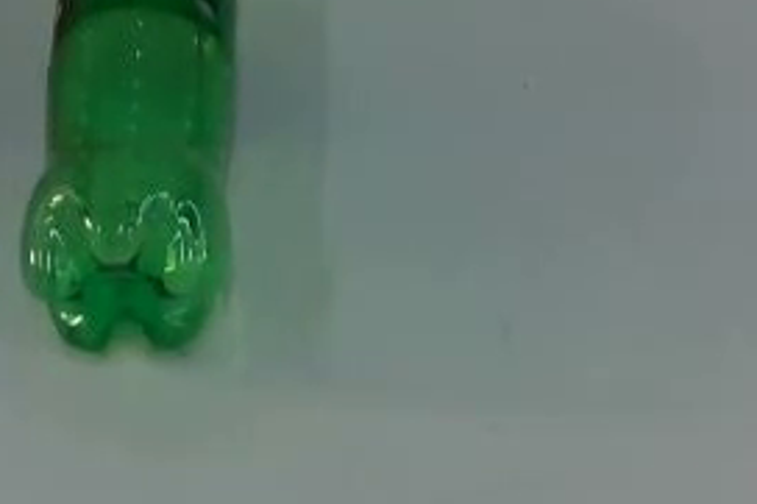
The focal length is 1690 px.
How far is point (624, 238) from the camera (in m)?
0.529
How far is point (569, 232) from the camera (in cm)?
53.2
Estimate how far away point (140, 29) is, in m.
0.518
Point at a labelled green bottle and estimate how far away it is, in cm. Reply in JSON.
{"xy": [123, 235], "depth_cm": 47.9}
